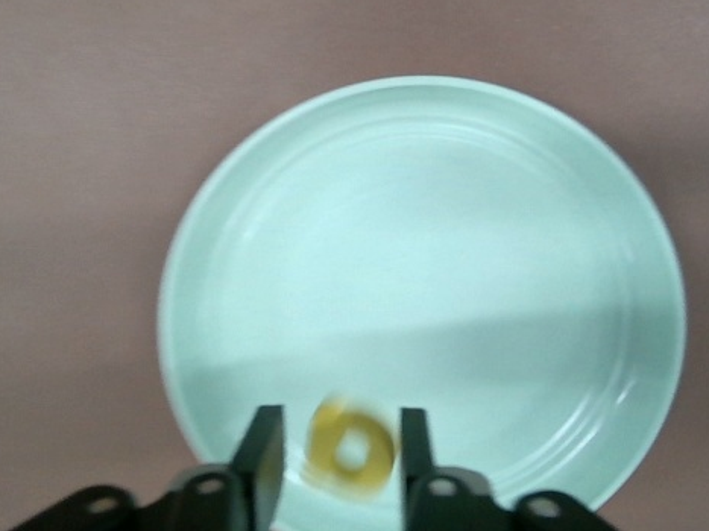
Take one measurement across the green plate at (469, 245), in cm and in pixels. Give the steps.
True span ≈ 19.8 cm
Edge pixels: (166, 386), (671, 240)
Span in the image = √((671 − 166)² + (386 − 240)²) = 526 px
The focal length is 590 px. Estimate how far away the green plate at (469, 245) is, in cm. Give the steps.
Distance from the camera = focal length × true span / span in the image = 590 × 19.8 / 526 = 22.2 cm
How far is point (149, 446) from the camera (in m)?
0.266
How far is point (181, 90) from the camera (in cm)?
23.5
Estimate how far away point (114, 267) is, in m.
0.250
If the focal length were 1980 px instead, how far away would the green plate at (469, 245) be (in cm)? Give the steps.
Distance from the camera = focal length × true span / span in the image = 1980 × 19.8 / 526 = 74.5 cm
